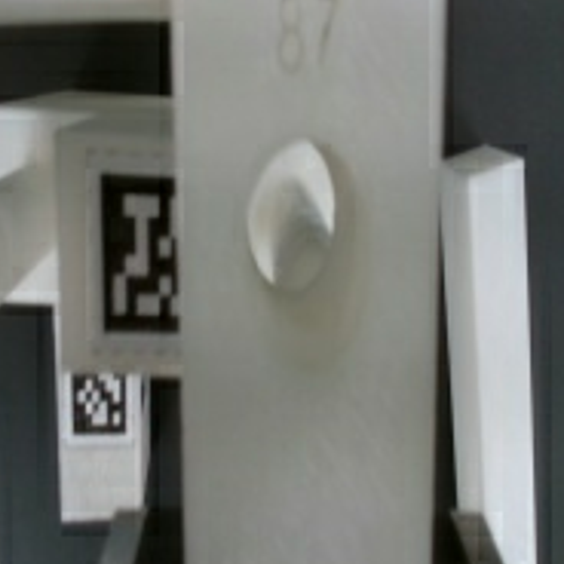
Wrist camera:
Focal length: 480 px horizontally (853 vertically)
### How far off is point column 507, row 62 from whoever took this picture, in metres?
0.205

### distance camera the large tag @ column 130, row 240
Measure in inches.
4.2

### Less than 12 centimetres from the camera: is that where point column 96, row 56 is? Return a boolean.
false

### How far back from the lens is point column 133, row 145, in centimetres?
10.3

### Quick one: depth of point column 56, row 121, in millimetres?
132

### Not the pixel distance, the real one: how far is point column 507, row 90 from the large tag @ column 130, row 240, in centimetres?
16.7

